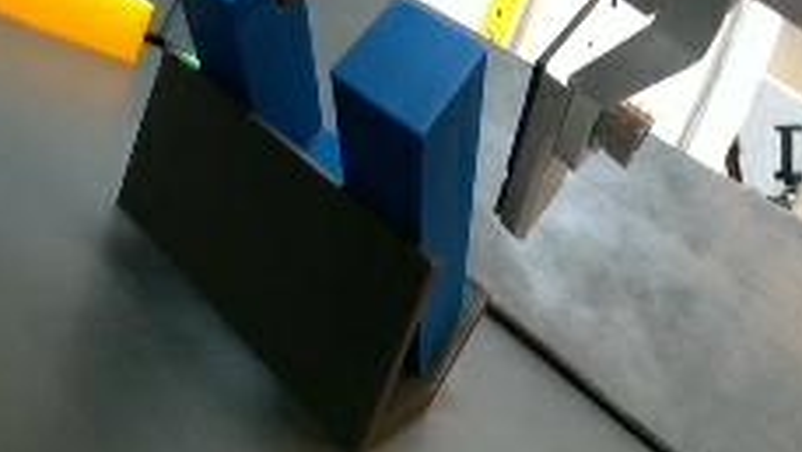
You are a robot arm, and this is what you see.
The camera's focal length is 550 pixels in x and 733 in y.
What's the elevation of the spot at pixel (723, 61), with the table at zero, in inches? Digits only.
8.7
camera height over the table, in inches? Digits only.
2.9
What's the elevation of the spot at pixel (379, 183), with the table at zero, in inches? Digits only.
2.2
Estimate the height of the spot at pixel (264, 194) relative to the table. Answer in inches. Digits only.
1.3
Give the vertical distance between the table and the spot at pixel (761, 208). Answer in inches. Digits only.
5.4
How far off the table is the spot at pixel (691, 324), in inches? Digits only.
2.3
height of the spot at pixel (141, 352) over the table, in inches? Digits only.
0.0
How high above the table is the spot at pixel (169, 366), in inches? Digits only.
0.0
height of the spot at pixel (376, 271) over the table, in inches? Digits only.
1.5
